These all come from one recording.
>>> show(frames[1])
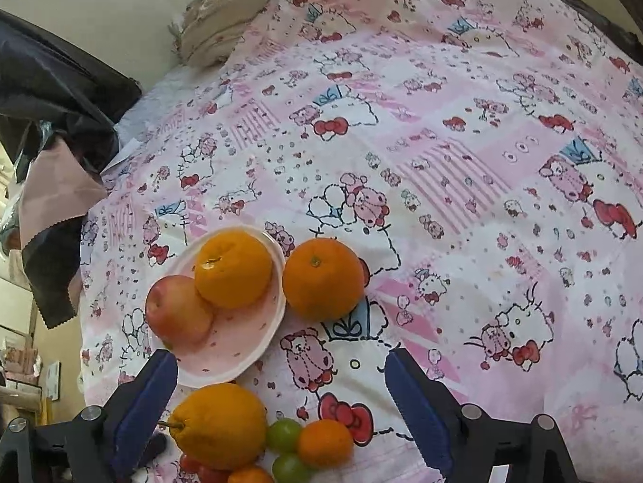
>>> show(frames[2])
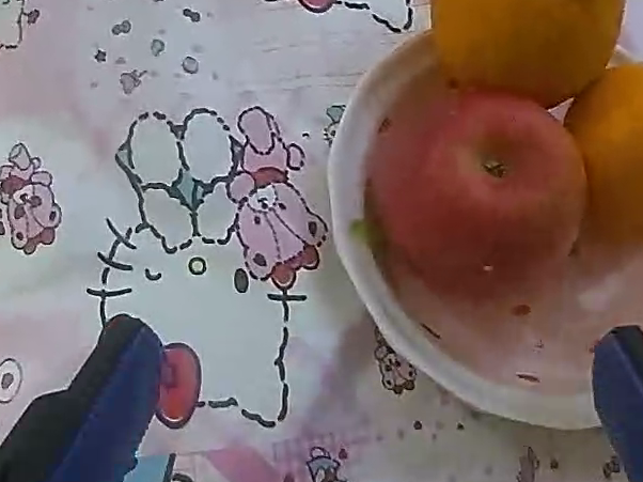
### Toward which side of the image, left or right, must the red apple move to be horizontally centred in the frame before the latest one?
Right

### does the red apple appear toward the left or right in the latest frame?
Right

